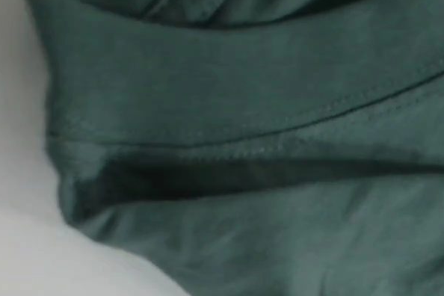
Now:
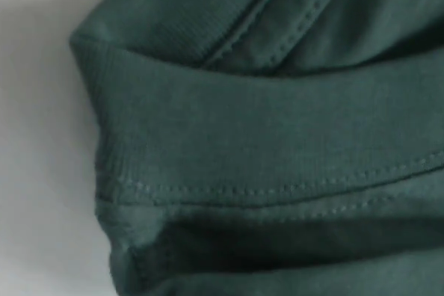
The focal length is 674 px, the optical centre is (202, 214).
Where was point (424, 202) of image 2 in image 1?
[332, 143]
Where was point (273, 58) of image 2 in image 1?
[203, 13]
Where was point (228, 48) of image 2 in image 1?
[165, 3]
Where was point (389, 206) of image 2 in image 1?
[303, 146]
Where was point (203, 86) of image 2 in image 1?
[143, 35]
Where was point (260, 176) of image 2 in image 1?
[193, 118]
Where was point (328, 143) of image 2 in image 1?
[251, 89]
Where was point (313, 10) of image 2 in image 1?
out of view
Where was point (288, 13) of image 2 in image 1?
out of view
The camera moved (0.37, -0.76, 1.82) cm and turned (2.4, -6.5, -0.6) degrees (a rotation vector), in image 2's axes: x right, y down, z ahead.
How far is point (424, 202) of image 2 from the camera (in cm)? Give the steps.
Same point in image 1: (332, 143)
Lens distortion: small
Corrected for the turn = (332, 143) rotated by (-2.4, 6.5, 0.6) degrees = (413, 172)
Shift in y = 172 − 202 = -30 px
Pixels from centre = 172 − 214 = -42 px
Depth = (focal length × move down − pixels from centre × move ahead) ÷ shift = (674 × (-0.76) − (-42) × 1.82) ÷ (-30) = (-512.24 − (-76.44)) ÷ (-30) = -435.8 ÷ (-30) = 14.5 cm
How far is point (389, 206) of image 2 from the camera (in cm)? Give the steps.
Same point in image 1: (303, 146)
Lens distortion: small
Corrected for the turn = (303, 146) rotated by (-2.4, 6.5, 0.6) degrees = (383, 175)
Shift in y = 175 − 206 = -31 px
Pixels from centre = 175 − 214 = -39 px
Depth = (focal length × move down − pixels from centre × move ahead) ÷ shift = (674 × (-0.76) − (-39) × 1.82) ÷ (-31) = (-512.24 − (-70.98)) ÷ (-31) = -441.26 ÷ (-31) = 14.2 cm
